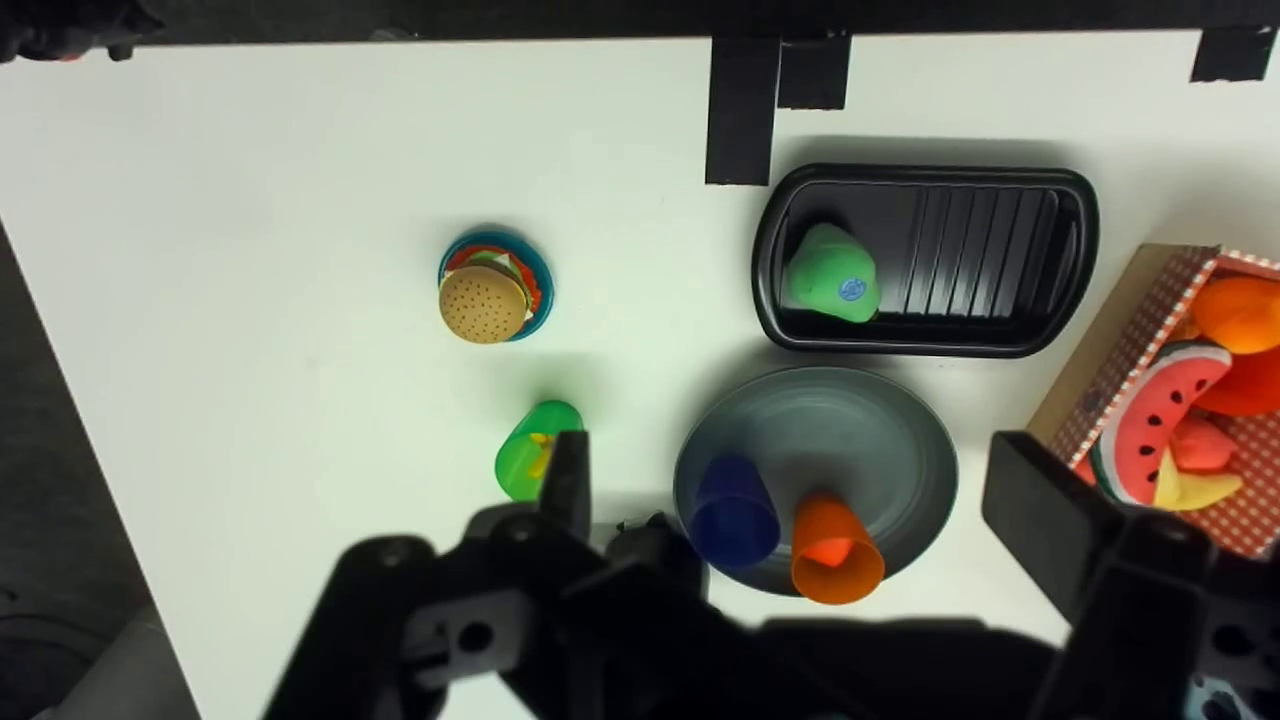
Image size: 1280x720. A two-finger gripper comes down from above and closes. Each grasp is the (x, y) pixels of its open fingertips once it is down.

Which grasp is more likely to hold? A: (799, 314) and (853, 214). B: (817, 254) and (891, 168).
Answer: A

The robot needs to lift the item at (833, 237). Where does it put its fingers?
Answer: [[811, 314], [869, 229]]

